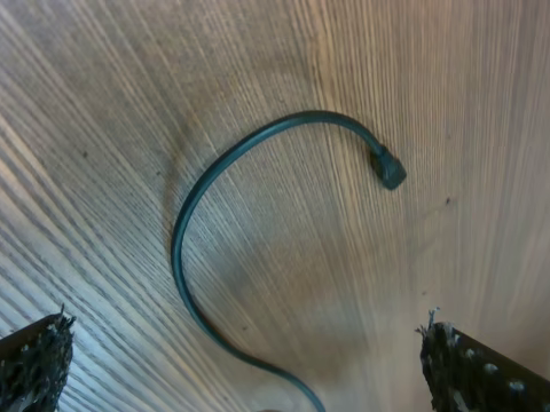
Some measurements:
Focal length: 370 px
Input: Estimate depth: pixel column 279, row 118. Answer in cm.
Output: About 18.2 cm.
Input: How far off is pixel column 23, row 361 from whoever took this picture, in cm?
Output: Close to 7.2 cm.
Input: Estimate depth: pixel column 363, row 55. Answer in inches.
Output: Pixel column 363, row 55 sits about 7.3 in away.
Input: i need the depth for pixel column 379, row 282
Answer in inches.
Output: Around 12.1 in.
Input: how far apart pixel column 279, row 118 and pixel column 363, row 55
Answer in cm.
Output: Estimated: 5.2 cm.
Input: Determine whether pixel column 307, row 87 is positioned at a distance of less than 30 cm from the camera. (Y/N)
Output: Y
